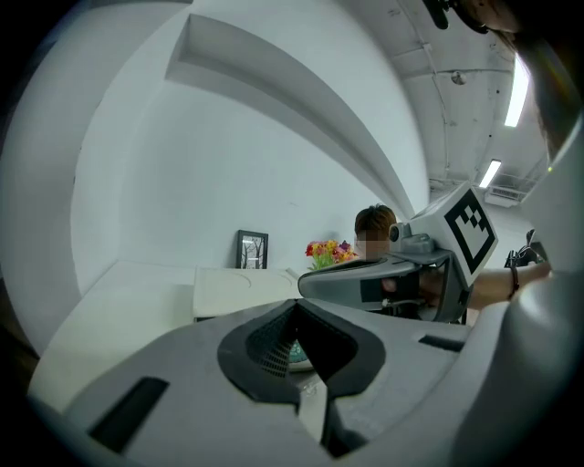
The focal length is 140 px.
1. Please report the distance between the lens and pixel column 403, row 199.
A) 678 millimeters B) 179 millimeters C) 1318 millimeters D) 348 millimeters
C
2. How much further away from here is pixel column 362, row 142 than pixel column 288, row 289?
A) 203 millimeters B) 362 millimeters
B
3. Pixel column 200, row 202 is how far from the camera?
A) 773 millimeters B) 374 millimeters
B
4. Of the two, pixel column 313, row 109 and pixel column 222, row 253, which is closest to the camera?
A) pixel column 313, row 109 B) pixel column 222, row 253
B
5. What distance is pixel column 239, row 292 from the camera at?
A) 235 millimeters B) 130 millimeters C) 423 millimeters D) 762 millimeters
A
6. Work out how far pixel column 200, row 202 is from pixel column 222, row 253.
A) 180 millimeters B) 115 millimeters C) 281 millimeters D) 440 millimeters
A
